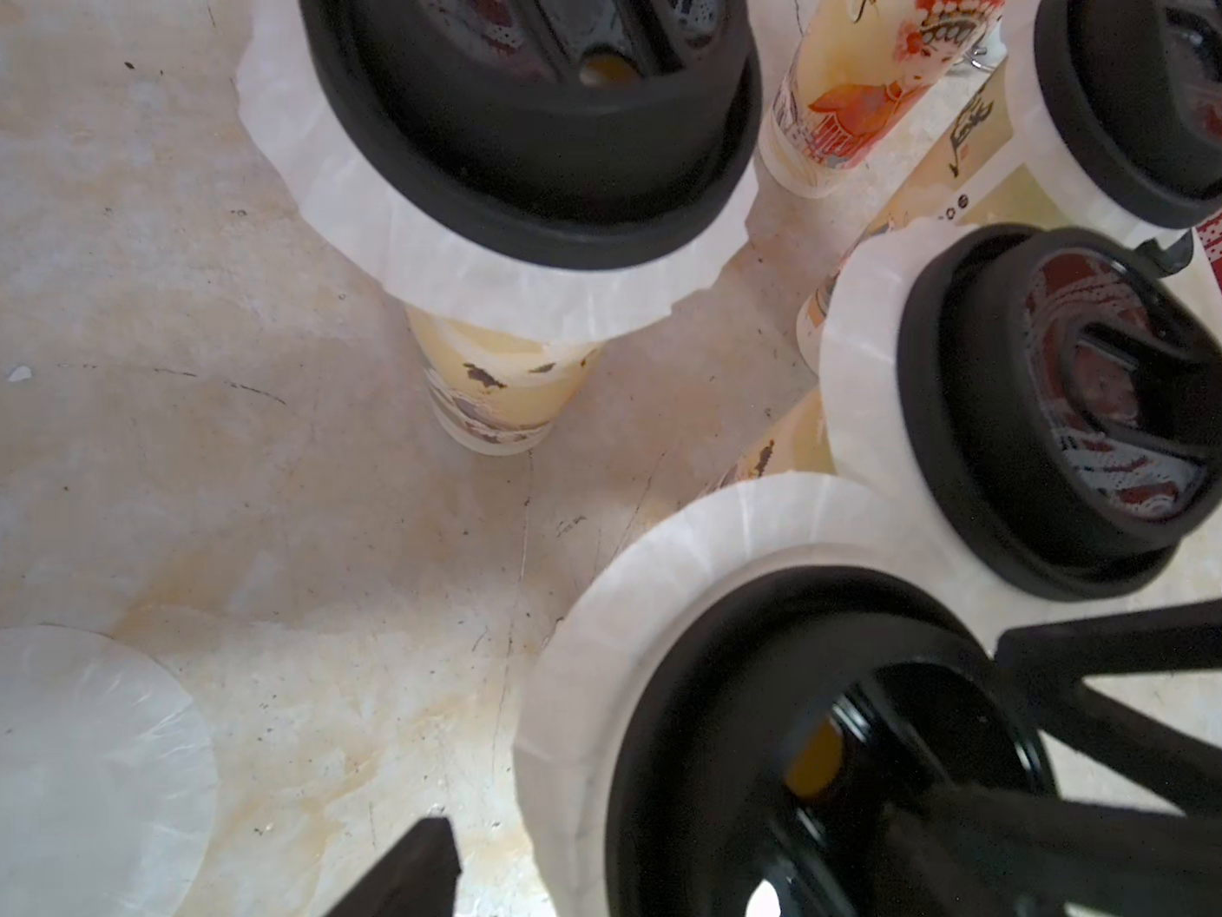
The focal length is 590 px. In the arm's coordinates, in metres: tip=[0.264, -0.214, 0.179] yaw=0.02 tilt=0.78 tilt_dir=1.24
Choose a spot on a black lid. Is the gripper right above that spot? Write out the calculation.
Black lid: pixel (720, 721)
Where the gripper would land: (660, 845)
Error right in the picture ≈ 0.005 m
Error up in the picture ≈ 0.019 m
Picture right, in the arm's axes = (cos(yaw), sin(yaw)) = (cos(0.02), sin(0.02)) = (1.000, 0.020)
Picture up, in the arm's axes = (-sin(yaw), cos(yaw)) = (-0.020, 1.000)
Move = error right × picture right + error up × picture up = 0.005 × (1.000, 0.020) + 0.019 × (-0.020, 1.000) = (0.005, 0.019) m
Target = tip + move = (0.264, -0.214) + (0.005, 0.019) = (0.269, -0.195) m
Length of the move = √(0.005² + 0.019²) = 0.01965 m
Lined up (within 0.02 m)? 0.01965 < 0.02, so yes
